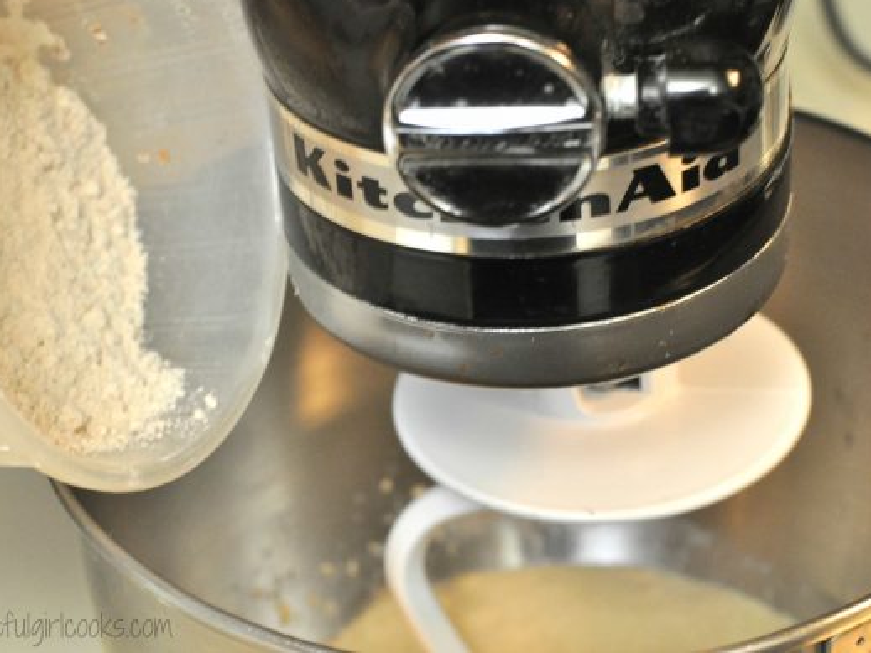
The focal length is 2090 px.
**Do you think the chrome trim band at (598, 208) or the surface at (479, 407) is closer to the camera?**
chrome trim band at (598, 208)

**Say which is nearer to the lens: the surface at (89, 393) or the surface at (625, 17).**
surface at (625, 17)

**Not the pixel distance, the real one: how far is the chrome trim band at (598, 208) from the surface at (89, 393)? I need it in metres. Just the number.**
0.175

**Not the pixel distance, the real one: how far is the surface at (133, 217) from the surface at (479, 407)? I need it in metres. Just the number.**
0.118

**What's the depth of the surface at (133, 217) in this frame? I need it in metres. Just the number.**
0.605

